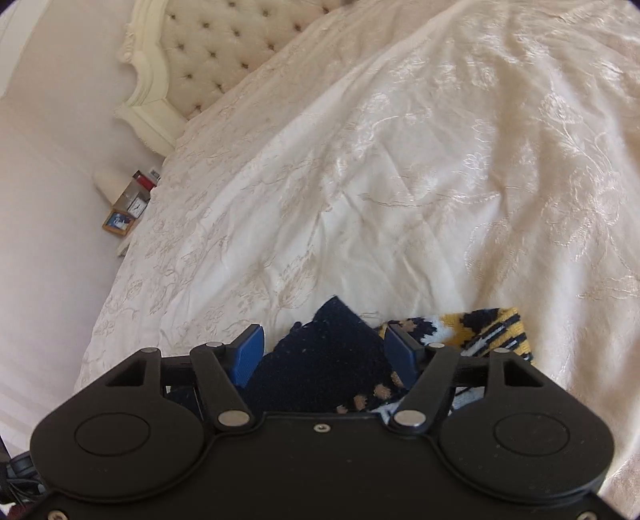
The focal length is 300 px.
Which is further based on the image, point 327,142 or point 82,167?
point 82,167

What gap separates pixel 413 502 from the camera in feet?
0.114

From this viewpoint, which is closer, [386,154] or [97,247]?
[386,154]

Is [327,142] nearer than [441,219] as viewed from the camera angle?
No

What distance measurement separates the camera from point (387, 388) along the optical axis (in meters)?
0.176

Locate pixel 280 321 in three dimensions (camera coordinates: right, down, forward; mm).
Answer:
(-42, 56, 281)

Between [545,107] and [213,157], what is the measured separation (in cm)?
86.0

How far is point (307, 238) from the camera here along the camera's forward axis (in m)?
0.312

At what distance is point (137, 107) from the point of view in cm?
122.4

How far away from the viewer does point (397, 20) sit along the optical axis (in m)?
0.662

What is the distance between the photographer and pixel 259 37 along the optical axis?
1077 mm

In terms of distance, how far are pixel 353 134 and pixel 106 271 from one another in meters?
1.681

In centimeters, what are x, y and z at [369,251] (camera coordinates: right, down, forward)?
(4.0, -1.1, 25.7)

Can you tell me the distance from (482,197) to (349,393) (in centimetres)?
18.9

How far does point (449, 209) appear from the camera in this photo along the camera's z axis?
0.759 ft

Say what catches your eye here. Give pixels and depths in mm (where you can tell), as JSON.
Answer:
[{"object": "garment", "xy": [331, 360], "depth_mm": 209}, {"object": "wall", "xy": [52, 199]}]

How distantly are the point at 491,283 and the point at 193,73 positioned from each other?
5.141 feet

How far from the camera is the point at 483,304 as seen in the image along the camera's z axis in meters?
0.178
